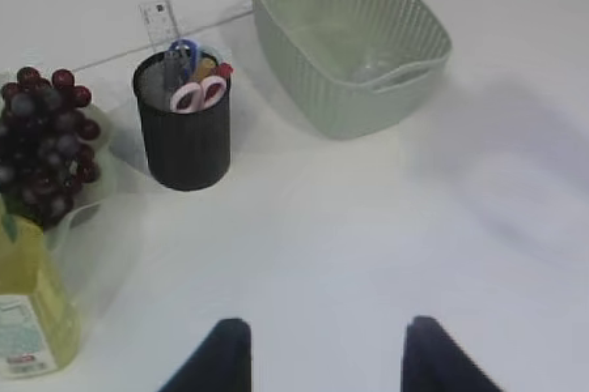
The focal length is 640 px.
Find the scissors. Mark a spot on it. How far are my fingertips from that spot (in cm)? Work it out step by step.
Where the fingertips would meet: at (328, 361), depth ≈ 12.0 cm
Scissors: at (203, 93), depth ≈ 53.7 cm
Ahead = object depth - fingertip depth = 53.7 - 12.0 = 41.7 cm
Right of the fingertips ≈ -9.6 cm
Down from the fingertips ≈ -11.4 cm
Total distance = √(ahead² + right² + down²) = √(41.7² + (-9.6)² + (-11.4)²) = 44.3 cm
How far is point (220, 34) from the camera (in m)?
0.752
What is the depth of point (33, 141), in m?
0.543
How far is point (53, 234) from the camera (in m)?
0.551
